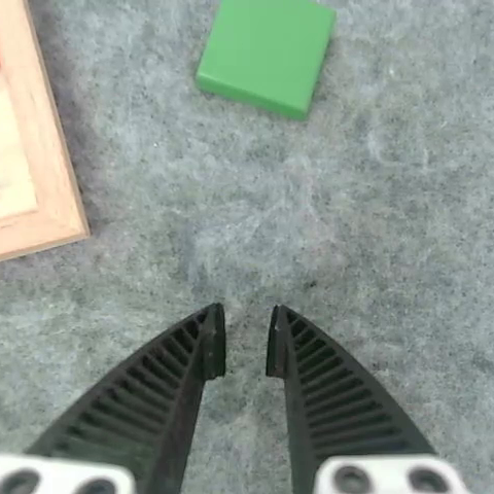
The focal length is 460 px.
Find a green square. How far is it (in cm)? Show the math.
Pixel: (268, 53)
Edge pixels: (211, 31), (320, 65)
Size in the image = sqrt((320 - 211)^2 + (65 - 31)^2) = 114 px
Physical size ≈ 3.5 cm
Depth = focal length * physical size / size in the image = 460 * 3.5 / 114 = 14.1 cm
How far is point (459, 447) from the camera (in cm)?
15.3
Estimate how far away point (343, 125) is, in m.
0.16
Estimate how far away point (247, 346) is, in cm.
14.5
